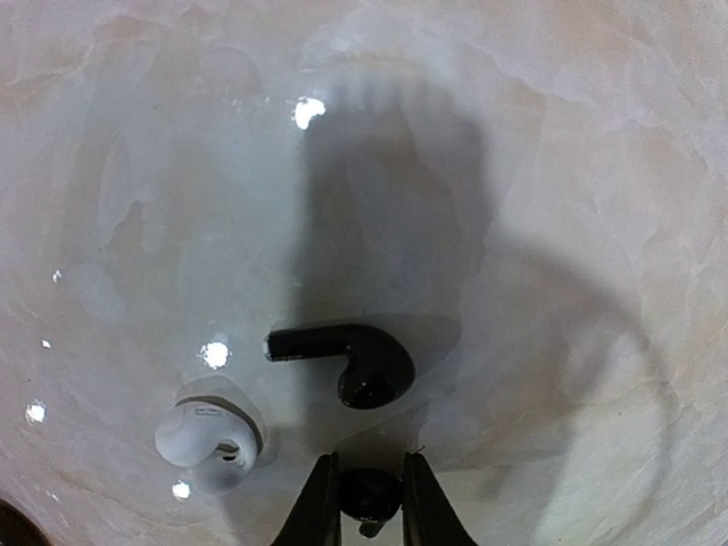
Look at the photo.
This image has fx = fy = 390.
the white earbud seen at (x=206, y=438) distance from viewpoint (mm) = 79
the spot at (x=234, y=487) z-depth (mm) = 98
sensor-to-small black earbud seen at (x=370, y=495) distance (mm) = 88
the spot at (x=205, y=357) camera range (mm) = 85
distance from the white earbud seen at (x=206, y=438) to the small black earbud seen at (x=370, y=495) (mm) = 43
